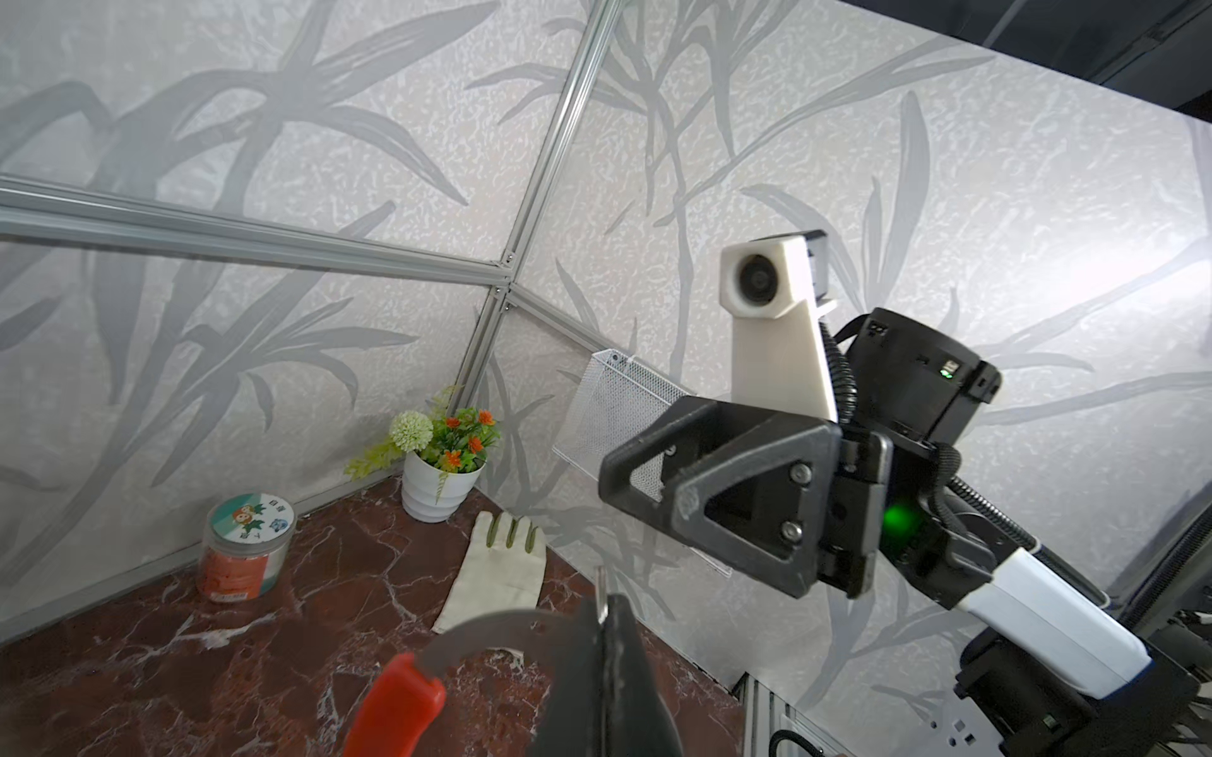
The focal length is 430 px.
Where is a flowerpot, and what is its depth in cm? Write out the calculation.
Position in the image: (431, 508)
Endpoints: (402, 484), (465, 496)
Size in pixels = √((465 - 402)² + (496 - 484)²) = 64 px
Real size ≈ 10.3 cm
Distance = focal length × real size / size in pixels = 430 × 10.3 / 64 = 69.2 cm
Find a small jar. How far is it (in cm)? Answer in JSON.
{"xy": [250, 524], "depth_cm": 48.8}
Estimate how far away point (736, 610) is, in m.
0.761
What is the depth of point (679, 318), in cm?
73.7
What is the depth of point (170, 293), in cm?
40.4
